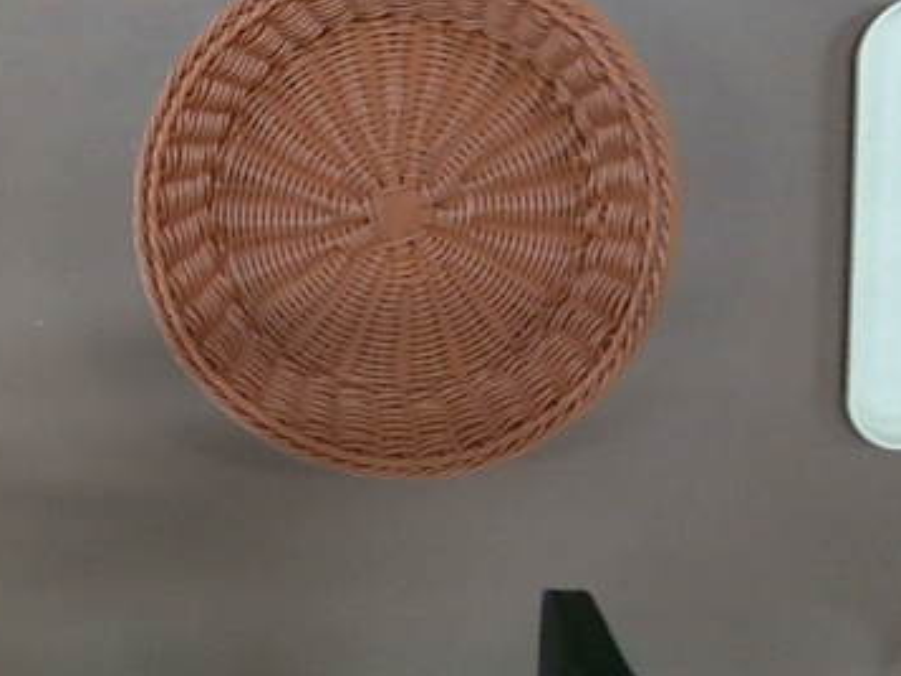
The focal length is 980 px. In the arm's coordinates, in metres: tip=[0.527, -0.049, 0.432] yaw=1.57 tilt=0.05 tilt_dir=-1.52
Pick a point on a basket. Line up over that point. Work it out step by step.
Basket: pixel (407, 205)
Going straight down, the gripper lands at: (344, 259)
Error right in the image ≈ 0.037 m
Error up in the image ≈ 0.031 m
Image right, in the arm's axes = (cos(yaw), sin(yaw)) = (cos(1.57), sin(1.57)) = (0.001, 1.000)
Image up, in the arm's axes = (-sin(yaw), cos(yaw)) = (-1.000, 0.001)
Move = error right × image right + error up × image up = 0.037 × (0.001, 1.000) + 0.031 × (-1.000, 0.001) = (-0.031, 0.037) m
Target = tip + move = (0.527, -0.049) + (-0.031, 0.037) = (0.496, -0.012) m
Length of the move = √((-0.031)² + 0.037²) = 0.048 m
Lined up already (within 0.02 m)? 0.048 ≥ 0.02, so no
